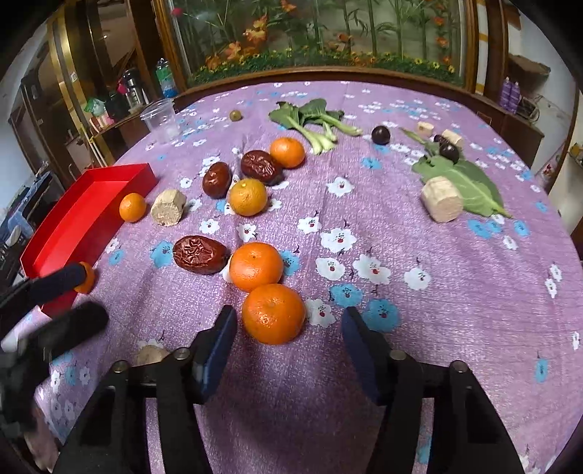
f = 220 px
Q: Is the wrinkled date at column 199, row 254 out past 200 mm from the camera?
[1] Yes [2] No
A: 2
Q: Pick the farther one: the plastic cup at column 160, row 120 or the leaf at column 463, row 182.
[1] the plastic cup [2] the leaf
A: 1
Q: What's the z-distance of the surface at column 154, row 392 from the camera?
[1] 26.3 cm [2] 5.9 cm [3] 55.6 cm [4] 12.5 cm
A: 2
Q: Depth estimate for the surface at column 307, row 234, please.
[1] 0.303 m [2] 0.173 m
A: 2
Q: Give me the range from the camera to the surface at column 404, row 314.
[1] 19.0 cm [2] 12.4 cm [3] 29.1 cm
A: 2
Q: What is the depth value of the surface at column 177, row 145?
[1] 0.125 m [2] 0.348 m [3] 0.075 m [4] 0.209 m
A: 2
